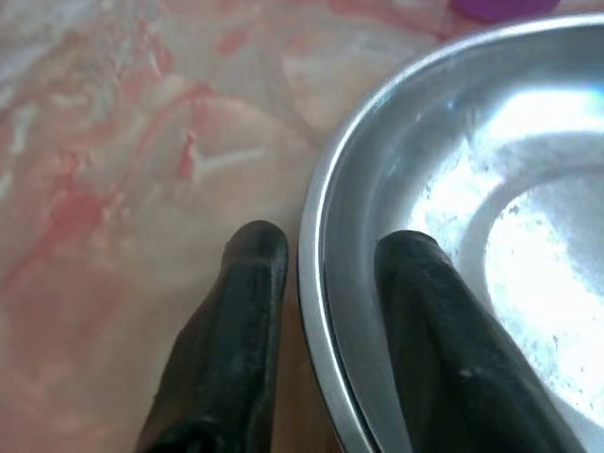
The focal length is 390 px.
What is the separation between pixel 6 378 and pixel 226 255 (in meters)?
0.098

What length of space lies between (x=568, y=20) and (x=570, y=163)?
0.169ft

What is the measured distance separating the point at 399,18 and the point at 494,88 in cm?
10.1

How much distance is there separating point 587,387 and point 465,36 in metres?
0.120

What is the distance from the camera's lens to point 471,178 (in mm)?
143

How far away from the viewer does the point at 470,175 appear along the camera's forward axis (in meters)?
0.144

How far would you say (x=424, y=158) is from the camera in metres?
0.141

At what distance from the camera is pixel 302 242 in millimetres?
101

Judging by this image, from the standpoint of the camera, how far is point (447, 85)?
13.8cm

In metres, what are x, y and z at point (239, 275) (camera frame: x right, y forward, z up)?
(-0.013, 0.075, -0.010)

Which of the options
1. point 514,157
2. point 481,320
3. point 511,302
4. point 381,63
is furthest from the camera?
point 381,63

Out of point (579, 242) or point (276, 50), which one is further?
point (276, 50)

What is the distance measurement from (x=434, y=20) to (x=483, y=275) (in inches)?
6.20

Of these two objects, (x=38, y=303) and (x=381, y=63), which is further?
(x=381, y=63)

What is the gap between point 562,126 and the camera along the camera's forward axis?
0.148 m

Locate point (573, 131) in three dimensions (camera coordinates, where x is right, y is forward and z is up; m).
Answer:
(0.103, 0.148, 0.037)

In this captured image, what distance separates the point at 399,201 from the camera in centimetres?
13.6

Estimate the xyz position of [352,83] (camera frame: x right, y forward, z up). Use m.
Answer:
(0.023, 0.190, 0.071)

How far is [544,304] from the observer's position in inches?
4.78

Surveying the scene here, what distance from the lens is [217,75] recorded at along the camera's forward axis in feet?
0.666

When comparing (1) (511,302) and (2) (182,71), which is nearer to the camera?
(1) (511,302)

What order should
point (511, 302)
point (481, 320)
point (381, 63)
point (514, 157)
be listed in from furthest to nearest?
point (381, 63) > point (514, 157) > point (511, 302) > point (481, 320)

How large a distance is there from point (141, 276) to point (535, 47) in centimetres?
16.9
